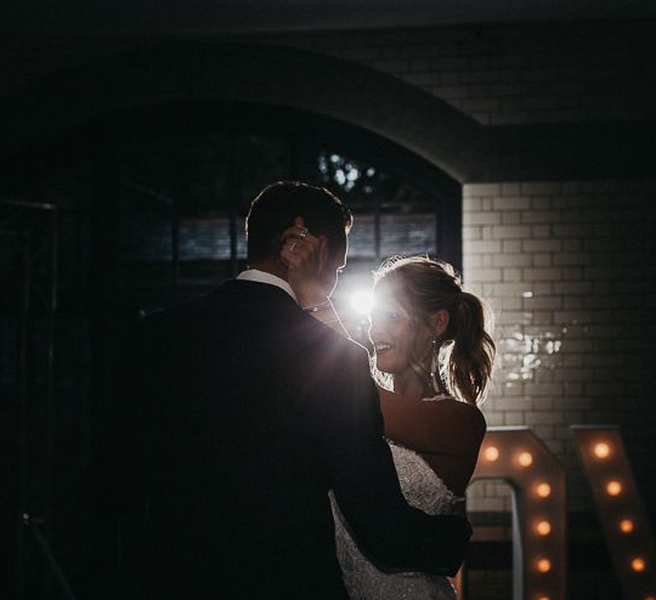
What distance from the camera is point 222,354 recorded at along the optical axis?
69.2 inches

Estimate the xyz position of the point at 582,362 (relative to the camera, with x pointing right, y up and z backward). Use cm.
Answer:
(174, -43, -668)

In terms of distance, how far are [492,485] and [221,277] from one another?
96.7 inches

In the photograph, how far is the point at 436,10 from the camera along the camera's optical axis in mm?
6704

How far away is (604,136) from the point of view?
267 inches

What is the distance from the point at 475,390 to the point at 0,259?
5596 millimetres

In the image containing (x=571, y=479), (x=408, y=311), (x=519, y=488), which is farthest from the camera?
(x=571, y=479)

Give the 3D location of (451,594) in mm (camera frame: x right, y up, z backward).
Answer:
(316, -754, -2491)

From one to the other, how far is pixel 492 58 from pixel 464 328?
457 cm

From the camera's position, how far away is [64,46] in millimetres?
7296

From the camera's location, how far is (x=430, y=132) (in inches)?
274

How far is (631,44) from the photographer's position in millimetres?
6821

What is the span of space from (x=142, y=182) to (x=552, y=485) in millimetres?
3782

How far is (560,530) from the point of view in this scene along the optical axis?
18.1 ft

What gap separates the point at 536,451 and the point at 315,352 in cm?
407

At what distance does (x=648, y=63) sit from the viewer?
268 inches

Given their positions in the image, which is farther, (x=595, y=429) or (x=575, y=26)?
(x=575, y=26)

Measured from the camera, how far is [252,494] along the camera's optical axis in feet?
5.55

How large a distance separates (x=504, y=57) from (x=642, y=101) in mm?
993

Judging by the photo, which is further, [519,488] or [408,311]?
[519,488]

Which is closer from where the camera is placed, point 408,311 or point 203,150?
point 408,311

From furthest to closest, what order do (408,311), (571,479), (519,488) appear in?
1. (571,479)
2. (519,488)
3. (408,311)

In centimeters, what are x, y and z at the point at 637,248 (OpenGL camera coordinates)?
(211, 35, -670)
